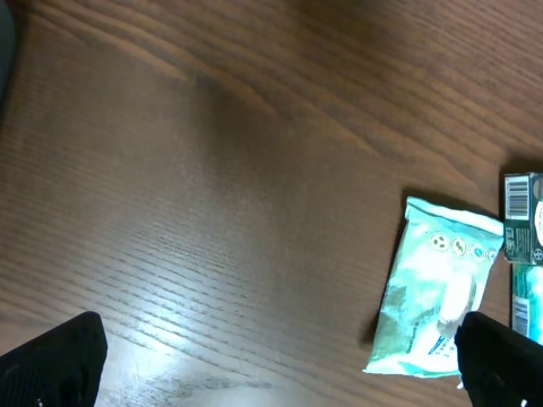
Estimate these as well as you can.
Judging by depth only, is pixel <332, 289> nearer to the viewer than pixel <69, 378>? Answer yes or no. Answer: no
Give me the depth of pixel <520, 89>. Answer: 10.7 in
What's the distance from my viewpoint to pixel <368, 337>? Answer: 10.5 in
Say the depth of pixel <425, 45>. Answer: 10.3 in
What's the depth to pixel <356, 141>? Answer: 10.2 in
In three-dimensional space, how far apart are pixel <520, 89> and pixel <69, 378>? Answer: 12.8 in
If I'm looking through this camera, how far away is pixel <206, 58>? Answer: 9.7 in
